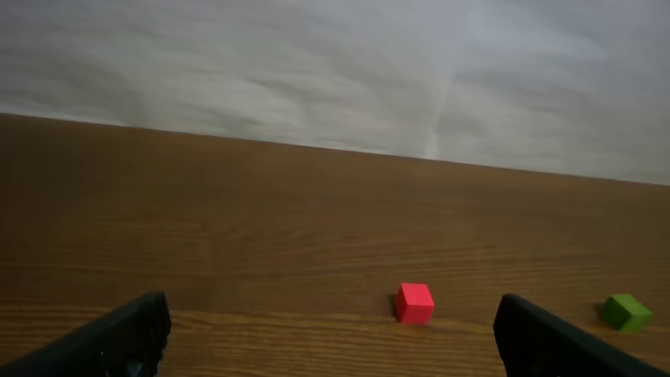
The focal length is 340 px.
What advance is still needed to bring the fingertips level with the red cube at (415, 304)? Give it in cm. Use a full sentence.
The approach-axis offset between the TCP and the red cube at (415, 304) is 15.9 centimetres.
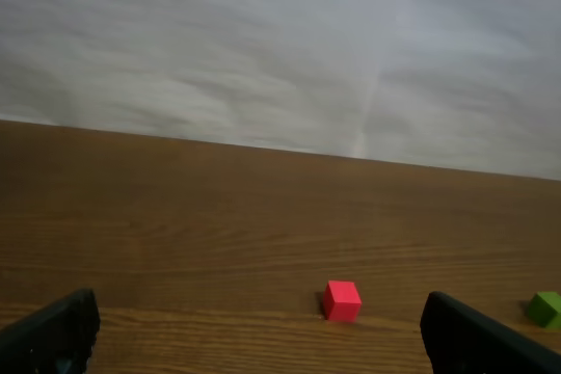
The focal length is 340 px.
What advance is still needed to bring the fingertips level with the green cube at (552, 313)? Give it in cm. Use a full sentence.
The approach-axis offset between the TCP and the green cube at (552, 313) is 19.5 centimetres.
